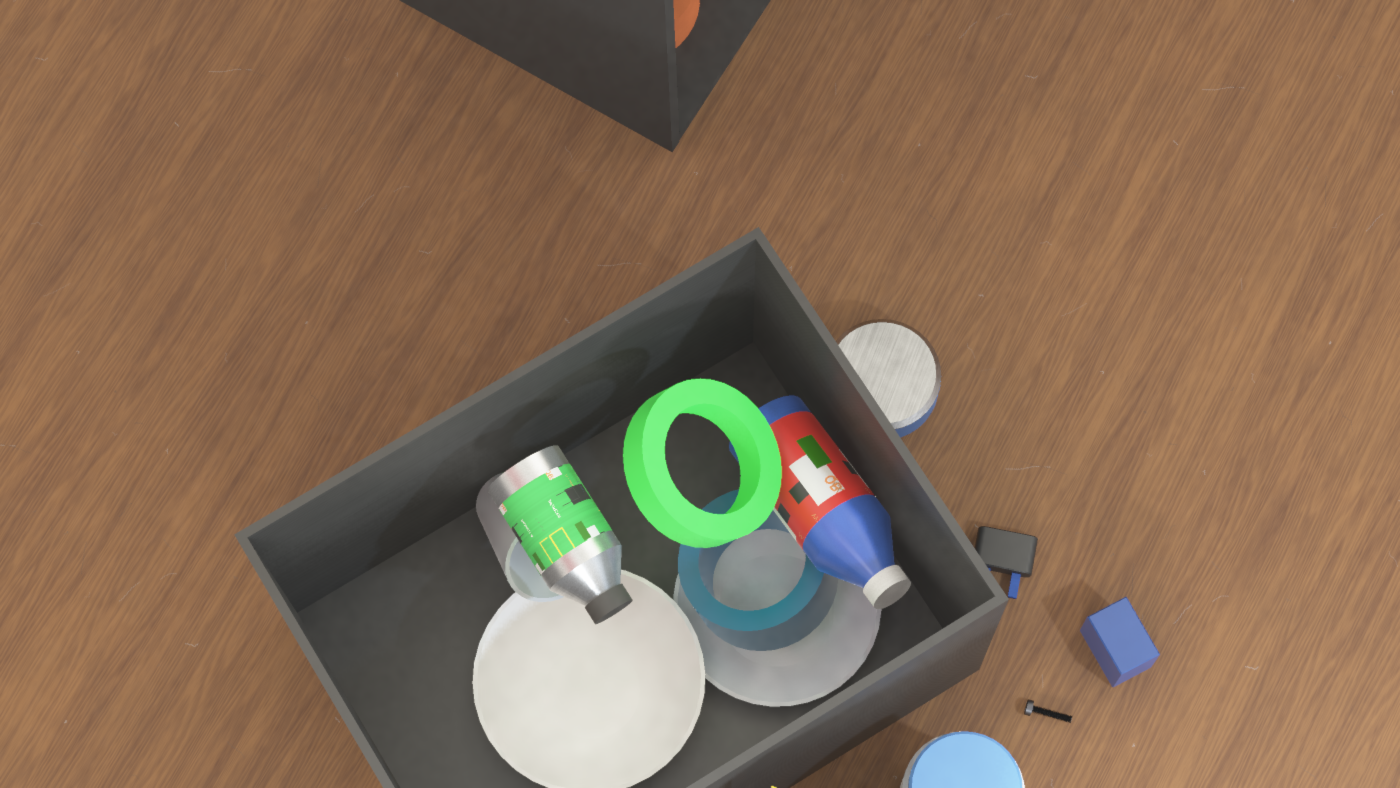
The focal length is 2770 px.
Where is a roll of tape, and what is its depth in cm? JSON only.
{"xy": [746, 445], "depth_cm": 187.2}
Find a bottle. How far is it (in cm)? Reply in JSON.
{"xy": [563, 532], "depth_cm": 183.8}
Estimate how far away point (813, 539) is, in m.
1.864
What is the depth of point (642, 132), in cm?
210.2
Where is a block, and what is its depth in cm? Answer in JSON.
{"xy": [1119, 642], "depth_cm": 194.0}
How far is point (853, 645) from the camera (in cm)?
196.9
